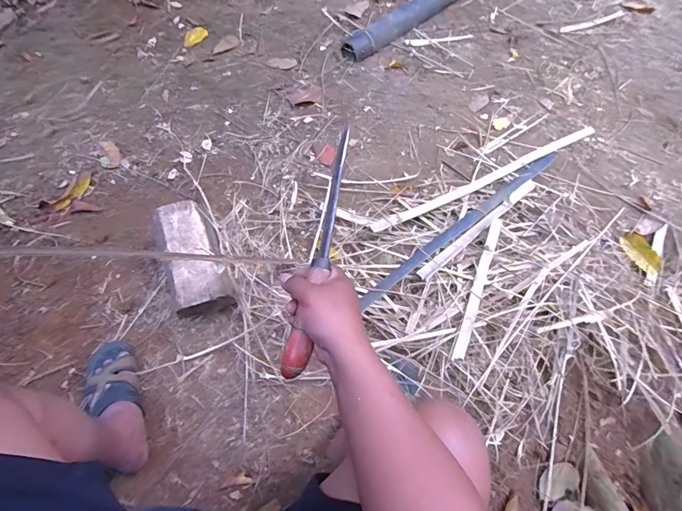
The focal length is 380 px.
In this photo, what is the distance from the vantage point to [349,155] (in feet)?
3.853

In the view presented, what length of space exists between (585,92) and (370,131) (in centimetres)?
80.0

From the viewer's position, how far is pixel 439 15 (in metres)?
1.522

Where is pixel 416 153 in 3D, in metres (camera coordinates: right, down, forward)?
(0.234, -0.318, 1.199)

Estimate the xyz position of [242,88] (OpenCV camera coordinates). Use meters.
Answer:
(-0.331, -0.561, 1.296)

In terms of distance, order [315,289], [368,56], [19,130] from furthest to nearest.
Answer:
[368,56]
[19,130]
[315,289]

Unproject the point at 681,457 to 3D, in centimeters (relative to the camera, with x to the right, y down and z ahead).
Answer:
(72.2, 42.9, 81.6)

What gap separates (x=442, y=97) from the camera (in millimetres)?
1341

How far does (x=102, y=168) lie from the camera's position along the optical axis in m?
1.096

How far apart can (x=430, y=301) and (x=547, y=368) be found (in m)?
0.315

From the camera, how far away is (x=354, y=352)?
1.265 feet

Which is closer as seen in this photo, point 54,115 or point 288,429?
point 288,429

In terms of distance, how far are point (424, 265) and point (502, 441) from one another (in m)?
0.429

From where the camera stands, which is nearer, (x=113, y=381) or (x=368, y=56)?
(x=113, y=381)

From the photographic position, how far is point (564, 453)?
0.868 m

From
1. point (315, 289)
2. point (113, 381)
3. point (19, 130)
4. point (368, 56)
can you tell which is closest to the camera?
point (315, 289)

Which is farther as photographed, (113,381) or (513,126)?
(513,126)

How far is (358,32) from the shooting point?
1.408 m

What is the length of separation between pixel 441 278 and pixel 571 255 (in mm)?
325

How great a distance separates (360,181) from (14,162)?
0.996m

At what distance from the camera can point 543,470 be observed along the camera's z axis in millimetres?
857

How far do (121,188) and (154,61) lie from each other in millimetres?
568

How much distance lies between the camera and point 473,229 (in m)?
1.039
